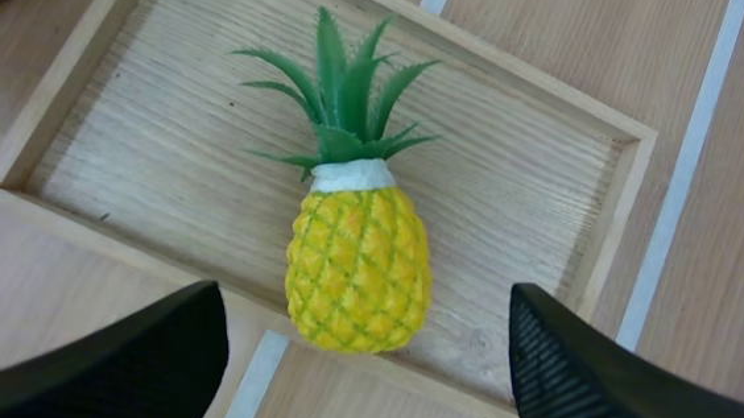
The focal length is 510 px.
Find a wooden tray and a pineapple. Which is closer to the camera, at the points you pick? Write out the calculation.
Wooden tray: at (127, 141), depth: about 22.9 cm
Pineapple: at (359, 272), depth: about 18.4 cm
Comparison: 18.4 < 22.9
Closer to the camera: pineapple
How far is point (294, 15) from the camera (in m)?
0.249
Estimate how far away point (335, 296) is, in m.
0.184
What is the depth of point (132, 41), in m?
0.234
